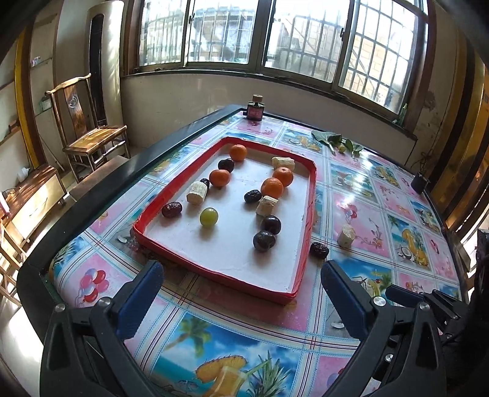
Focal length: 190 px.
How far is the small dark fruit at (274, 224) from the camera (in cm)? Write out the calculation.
Physical size ~ 2.6 cm
Edges: (262, 219), (281, 228)
Size in the image = sqrt((281 - 262)**2 + (228 - 219)**2) = 21 px
Distance from the camera = focal length * physical size / size in the image = 190 * 2.6 / 21 = 23.5 cm
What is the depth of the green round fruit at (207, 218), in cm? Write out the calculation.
Physical size ~ 2.6 cm
Edges: (204, 226), (213, 208)
Size in the image = sqrt((213 - 204)**2 + (226 - 208)**2) = 20 px
Distance from the camera = focal length * physical size / size in the image = 190 * 2.6 / 20 = 24.7 cm
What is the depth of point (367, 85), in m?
1.010
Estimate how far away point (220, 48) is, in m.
1.124
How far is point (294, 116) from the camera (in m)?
1.203
